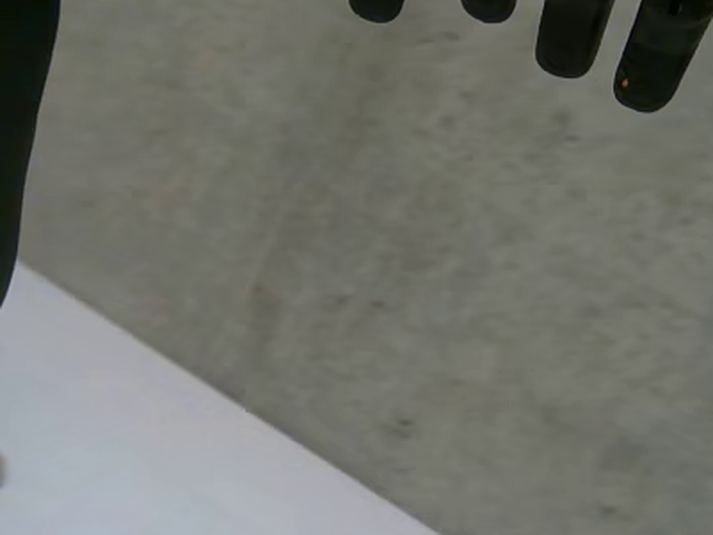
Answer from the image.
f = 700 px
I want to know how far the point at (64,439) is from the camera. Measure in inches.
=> 20.8 in from the camera.
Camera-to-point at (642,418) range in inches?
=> Roughly 24.7 in from the viewpoint.
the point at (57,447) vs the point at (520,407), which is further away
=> I'd go with the point at (520,407).
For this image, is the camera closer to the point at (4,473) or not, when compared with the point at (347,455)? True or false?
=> True.
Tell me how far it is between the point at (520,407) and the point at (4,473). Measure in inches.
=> Approximately 17.0 in.
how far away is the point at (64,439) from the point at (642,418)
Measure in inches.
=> Close to 19.2 in.
